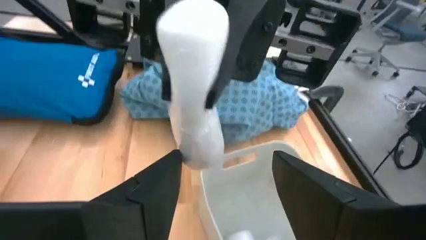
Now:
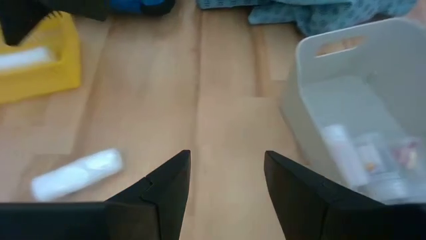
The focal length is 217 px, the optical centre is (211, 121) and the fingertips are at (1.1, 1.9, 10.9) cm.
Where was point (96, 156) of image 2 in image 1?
out of view
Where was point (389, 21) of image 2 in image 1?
[273, 143]
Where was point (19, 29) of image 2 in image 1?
out of view
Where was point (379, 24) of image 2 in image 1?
[265, 144]
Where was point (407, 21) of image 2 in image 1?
[286, 143]
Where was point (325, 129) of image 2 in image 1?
[234, 235]
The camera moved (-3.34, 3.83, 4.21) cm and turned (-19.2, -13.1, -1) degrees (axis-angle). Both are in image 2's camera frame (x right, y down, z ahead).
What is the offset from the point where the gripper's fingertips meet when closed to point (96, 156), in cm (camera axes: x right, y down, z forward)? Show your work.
In image 1: out of view, so can't triangulate
Depth by eye ≈ 21.6 cm
Right of the camera = (x − centre x) × depth / focal length = (96 − 211) × 21.6 / 217 = -11.4 cm
Down from the camera = (y − centre y) × depth / focal length = (156 − 121) × 21.6 / 217 = 3.5 cm
Offset = (right, down, depth) − fingertips = (-11.4, 3.5, 21.6) − (1.1, 1.9, 10.9) = (-12.5, 1.6, 10.7) cm
Between the fingers? no
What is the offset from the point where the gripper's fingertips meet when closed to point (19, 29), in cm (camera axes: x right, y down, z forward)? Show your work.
In image 1: out of view, so can't triangulate
Depth by eye ≈ 20.4 cm
Right of the camera ≈ -18.3 cm
Down from the camera ≈ -8.7 cm
Offset = (right, down, depth) − fingertips = (-18.3, -8.7, 20.4) − (1.1, 1.9, 10.9) = (-19.4, -10.6, 9.5) cm
Between the fingers? no
